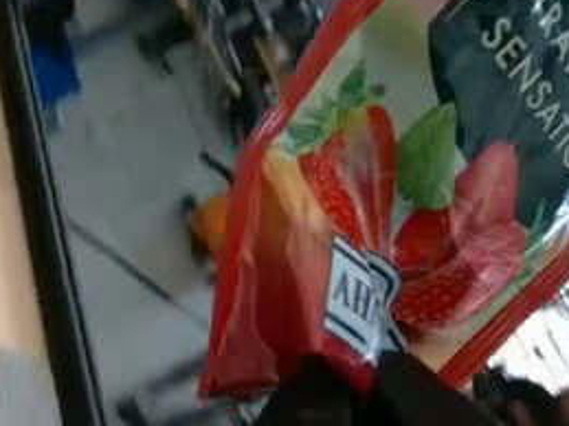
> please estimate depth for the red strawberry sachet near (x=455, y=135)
Around 120 mm.
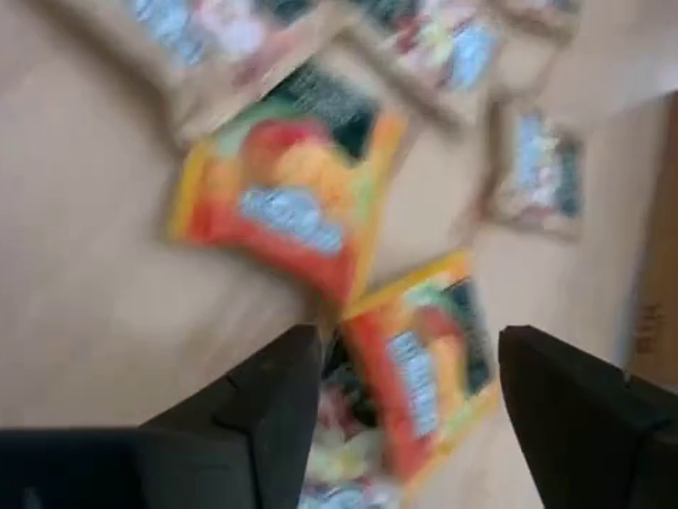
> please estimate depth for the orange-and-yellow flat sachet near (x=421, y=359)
Around 150 mm.
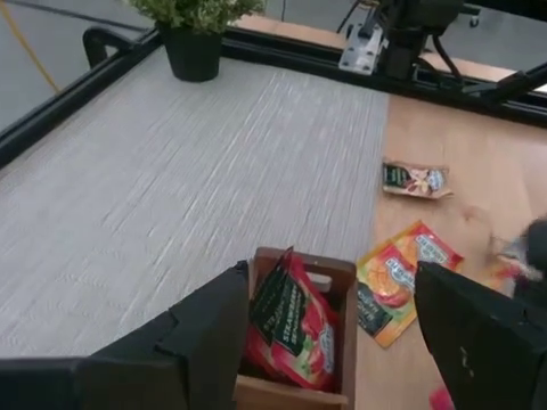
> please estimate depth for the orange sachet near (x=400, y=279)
Around 307 mm.
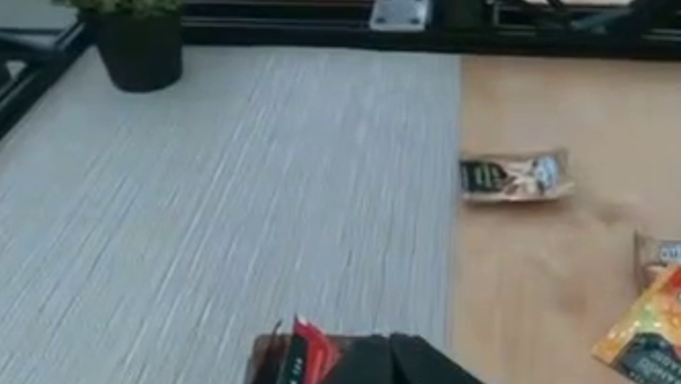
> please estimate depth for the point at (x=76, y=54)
Around 632 mm.
